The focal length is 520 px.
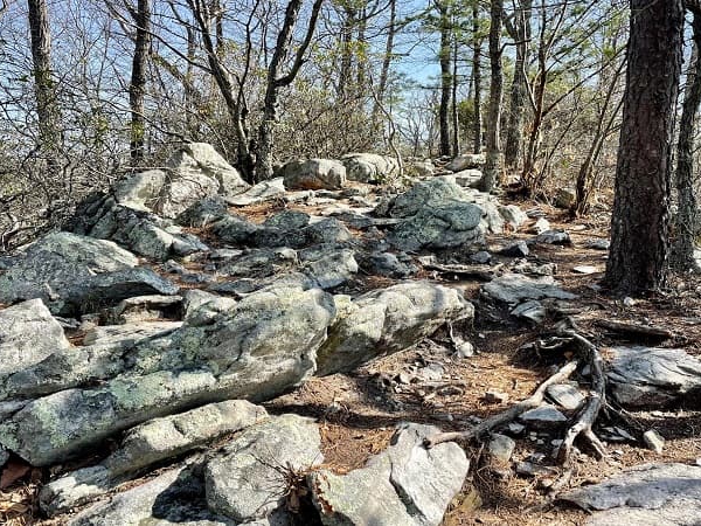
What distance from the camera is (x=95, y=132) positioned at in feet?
21.7

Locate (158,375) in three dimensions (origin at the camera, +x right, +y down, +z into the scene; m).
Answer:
(-1.05, 0.62, 2.87)

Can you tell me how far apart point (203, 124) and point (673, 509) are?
31.1 ft

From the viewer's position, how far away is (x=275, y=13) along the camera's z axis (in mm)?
9200

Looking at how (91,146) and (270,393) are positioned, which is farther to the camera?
(91,146)

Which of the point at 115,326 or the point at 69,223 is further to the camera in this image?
the point at 69,223

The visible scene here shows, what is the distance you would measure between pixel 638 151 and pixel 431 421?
10.2 feet

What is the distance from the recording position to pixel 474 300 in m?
4.77

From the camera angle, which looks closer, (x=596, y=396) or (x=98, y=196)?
(x=596, y=396)

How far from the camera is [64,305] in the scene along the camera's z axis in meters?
4.41

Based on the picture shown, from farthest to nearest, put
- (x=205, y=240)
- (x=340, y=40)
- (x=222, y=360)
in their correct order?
(x=340, y=40) → (x=205, y=240) → (x=222, y=360)

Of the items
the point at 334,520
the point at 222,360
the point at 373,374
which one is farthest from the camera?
the point at 373,374

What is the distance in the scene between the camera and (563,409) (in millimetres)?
3138

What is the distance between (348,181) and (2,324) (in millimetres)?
7397

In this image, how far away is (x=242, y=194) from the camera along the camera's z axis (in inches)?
328

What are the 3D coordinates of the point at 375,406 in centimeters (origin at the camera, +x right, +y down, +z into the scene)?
(16, 92, 332)

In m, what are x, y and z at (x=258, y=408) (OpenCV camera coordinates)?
(-0.52, 0.83, 2.97)

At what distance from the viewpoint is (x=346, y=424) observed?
3104 millimetres

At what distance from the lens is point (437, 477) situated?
2549 mm

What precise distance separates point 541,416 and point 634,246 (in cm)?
241

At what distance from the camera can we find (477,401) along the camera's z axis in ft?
11.0

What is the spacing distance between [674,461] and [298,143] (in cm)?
955

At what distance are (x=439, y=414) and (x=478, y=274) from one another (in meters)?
2.39
